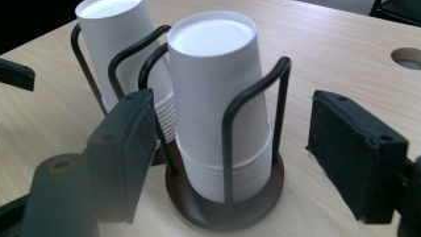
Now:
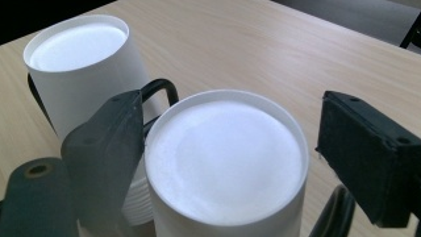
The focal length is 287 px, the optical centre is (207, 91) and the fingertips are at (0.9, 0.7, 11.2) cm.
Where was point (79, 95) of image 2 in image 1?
[112, 35]
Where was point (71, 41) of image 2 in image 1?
[103, 6]
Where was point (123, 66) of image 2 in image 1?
[140, 16]
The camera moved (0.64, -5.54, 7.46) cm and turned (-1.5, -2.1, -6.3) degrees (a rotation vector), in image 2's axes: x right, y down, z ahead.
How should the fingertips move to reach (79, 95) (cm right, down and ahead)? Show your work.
In image 1: (112, 35)
Lens distortion: small
Without the rotation = (112, 35) rotated by (1.5, 2.1, 6.3) degrees = (130, 18)
Parallax in y = 18 − 95 = -77 px
Pixels from centre = 18 − 91 = -73 px
Depth = (focal length × move down − pixels from centre × move ahead) / parallax = (287 × (-5.54) − (-73) × 7.46) / (-77) = (-1589.98 − (-544.58)) / (-77) = -1045.4 / (-77) = 13.6 cm
Right of the camera = (x − centre x) × depth / focal length = (79 − 207) × 13.6 / 287 = -6.1 cm
Down from the camera = (y − centre y) × depth / focal length = (95 − 91) × 13.6 / 287 = 0.2 cm
From the fingertips = (right, down, depth) − fingertips = (-6.1, 0.2, 13.6) − (0.9, 0.7, 11.2) = (-7.0, -0.5, 2.4) cm
Between the fingers? no
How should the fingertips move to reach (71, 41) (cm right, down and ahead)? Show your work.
In image 1: (103, 6)
Lens distortion: small
Without the rotation = (103, 6) rotated by (1.5, 2.1, 6.3) degrees = (124, -11)
Parallax in x = 124 − 71 = 53 px
Pixels from centre = 124 − 207 = -83 px
Depth = (focal length × move right − pixels from centre × move ahead) / parallax = (287 × 0.64 − (-83) × 7.46) / 53 = (183.68 − (-619.18)) / 53 = 802.86 / 53 = 15.1 cm
Right of the camera = (x − centre x) × depth / focal length = (71 − 207) × 15.1 / 287 = -7.2 cm
Down from the camera = (y − centre y) × depth / focal length = (41 − 91) × 15.1 / 287 = -2.6 cm
From the fingertips = (right, down, depth) − fingertips = (-7.2, -2.6, 15.1) − (0.9, 0.7, 11.2) = (-8.1, -3.3, 3.9) cm
Between the fingers? no
